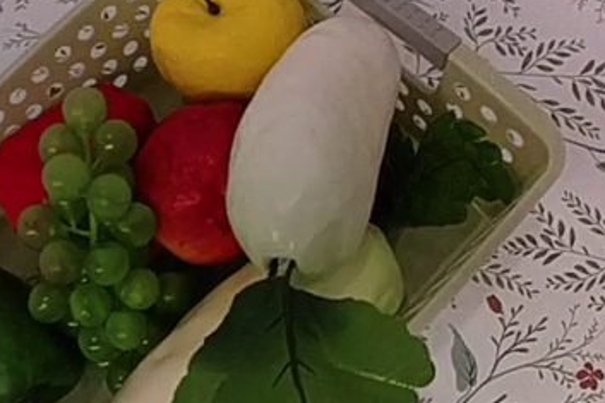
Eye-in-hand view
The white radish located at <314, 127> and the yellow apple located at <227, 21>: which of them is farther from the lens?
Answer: I think the yellow apple.
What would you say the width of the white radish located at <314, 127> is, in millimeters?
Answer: I'd estimate 52 millimeters.
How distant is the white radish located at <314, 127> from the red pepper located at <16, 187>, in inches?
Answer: Just about 5.5 inches.
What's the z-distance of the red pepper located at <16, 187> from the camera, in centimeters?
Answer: It's roughly 24.8 centimeters from the lens.
